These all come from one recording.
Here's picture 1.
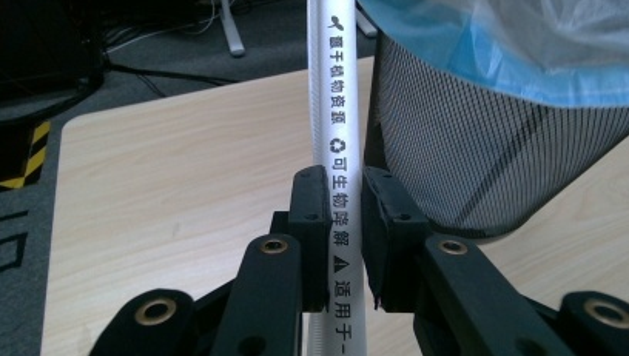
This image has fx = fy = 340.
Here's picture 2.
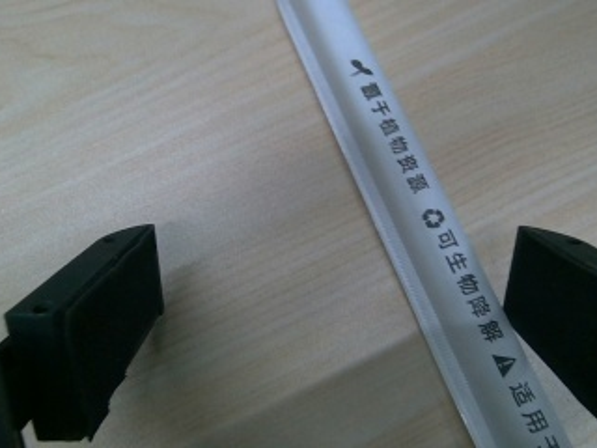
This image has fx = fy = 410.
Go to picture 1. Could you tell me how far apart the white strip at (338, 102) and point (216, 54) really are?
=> 176.2 cm.
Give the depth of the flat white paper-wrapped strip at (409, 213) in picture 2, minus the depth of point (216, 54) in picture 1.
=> -157.5 cm.
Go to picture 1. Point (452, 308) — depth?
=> 5.9 cm.
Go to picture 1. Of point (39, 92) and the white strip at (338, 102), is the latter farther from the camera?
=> No.
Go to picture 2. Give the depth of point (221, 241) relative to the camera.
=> 10.9 cm.
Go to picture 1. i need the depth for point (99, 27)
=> 169.3 cm.
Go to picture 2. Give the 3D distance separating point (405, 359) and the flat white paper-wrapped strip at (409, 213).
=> 3.8 cm.
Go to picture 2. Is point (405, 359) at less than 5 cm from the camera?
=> No.
